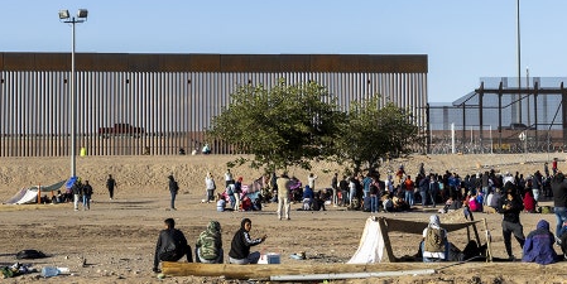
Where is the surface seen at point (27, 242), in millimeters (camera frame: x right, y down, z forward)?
(-5446, 2148, 24497)

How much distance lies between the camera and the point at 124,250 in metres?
23.1

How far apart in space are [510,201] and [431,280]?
2.75 meters

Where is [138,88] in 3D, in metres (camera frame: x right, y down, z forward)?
(-7.53, -2.75, 59.63)

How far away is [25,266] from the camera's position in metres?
20.0

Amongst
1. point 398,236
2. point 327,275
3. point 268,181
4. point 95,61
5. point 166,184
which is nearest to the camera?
point 327,275

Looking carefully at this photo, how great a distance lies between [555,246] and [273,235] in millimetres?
6441

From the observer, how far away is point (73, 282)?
18.5 m

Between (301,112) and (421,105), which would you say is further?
(421,105)

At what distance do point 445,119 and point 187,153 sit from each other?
13410mm

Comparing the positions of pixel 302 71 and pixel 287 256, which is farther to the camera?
pixel 302 71

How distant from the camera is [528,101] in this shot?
5409cm

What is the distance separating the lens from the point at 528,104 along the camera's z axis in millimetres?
54402

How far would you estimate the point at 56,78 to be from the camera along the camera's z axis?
59.0 metres

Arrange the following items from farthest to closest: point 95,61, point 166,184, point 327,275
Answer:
point 95,61 → point 166,184 → point 327,275

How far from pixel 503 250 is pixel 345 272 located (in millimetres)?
5106

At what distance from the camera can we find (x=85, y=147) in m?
58.9

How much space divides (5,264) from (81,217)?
11.0 meters

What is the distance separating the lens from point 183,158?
178ft

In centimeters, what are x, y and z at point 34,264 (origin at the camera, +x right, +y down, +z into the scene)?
(-445, 219, 2063)

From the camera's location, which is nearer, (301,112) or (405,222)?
(405,222)

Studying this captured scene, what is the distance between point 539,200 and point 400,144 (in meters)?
8.10

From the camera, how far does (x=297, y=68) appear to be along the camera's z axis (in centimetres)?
5933
